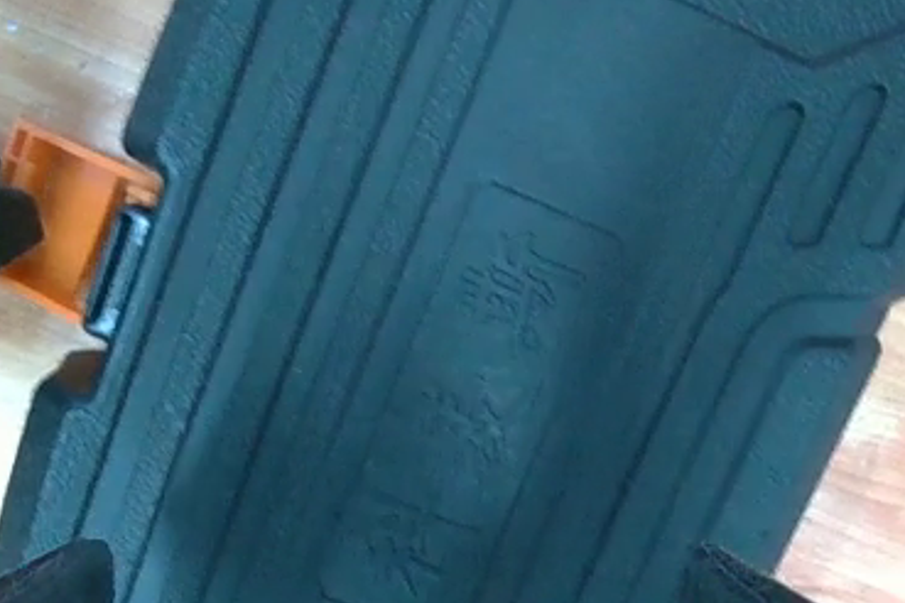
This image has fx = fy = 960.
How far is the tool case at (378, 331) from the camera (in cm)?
17.0
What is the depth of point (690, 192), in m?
0.163
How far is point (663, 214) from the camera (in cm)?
16.4
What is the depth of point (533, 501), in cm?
17.1
